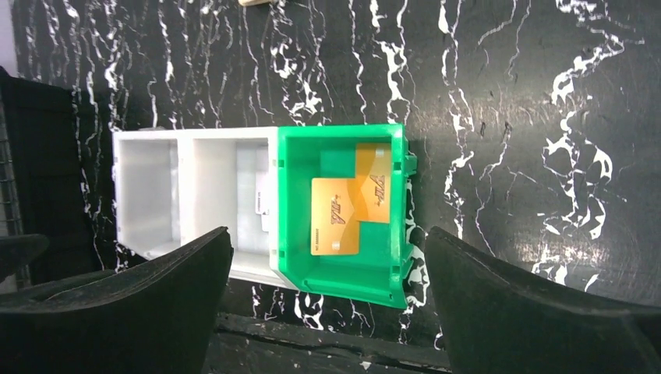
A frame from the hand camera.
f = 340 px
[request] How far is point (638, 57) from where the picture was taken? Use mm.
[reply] 275
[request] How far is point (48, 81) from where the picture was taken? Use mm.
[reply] 589
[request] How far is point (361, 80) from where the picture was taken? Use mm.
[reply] 369
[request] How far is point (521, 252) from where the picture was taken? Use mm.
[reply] 321
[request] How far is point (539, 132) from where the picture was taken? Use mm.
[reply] 307
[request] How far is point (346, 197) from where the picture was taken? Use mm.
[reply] 374
